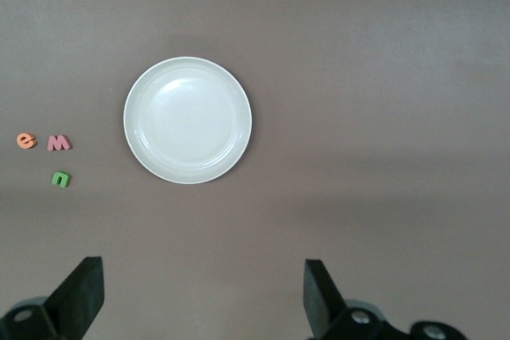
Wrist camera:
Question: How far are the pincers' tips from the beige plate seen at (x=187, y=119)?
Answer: 40.2 centimetres

